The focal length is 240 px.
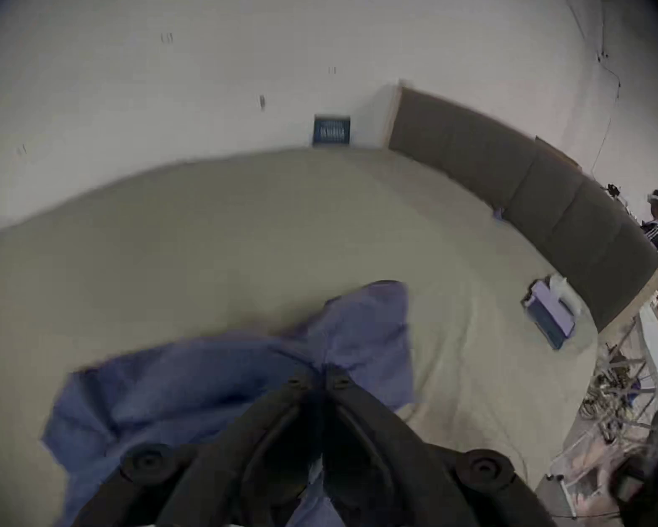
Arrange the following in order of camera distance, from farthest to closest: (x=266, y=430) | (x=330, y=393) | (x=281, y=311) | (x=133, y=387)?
(x=281, y=311) → (x=133, y=387) → (x=330, y=393) → (x=266, y=430)

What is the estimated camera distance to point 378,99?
0.908 metres

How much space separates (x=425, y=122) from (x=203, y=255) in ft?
2.915

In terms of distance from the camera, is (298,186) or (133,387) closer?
(133,387)

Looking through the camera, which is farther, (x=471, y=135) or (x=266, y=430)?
(x=471, y=135)

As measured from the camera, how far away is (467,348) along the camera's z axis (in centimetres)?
31.0

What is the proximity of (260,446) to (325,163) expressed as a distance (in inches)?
29.93

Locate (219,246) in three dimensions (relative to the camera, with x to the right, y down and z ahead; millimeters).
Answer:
(-189, -31, 384)

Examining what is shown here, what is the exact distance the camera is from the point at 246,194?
52.2 cm

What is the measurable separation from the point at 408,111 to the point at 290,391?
41.67 inches

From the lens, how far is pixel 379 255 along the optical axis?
0.426m

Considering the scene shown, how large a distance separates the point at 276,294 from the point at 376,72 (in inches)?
40.84

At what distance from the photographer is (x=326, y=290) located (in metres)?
0.350

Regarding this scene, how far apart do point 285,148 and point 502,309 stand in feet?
2.740

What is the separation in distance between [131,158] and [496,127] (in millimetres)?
1205

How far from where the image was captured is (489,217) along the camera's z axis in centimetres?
59.0

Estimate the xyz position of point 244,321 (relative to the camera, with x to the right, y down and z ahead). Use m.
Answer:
(-0.109, 0.075, 0.291)

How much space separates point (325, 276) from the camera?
37.0 cm

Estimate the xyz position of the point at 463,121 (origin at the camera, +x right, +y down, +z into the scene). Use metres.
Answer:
(0.455, -0.479, 0.632)

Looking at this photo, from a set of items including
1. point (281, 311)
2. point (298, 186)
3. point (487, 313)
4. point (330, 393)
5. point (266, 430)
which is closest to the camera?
point (266, 430)

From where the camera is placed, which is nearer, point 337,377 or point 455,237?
point 337,377

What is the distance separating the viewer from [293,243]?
16.41 inches

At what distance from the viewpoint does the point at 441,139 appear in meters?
0.734
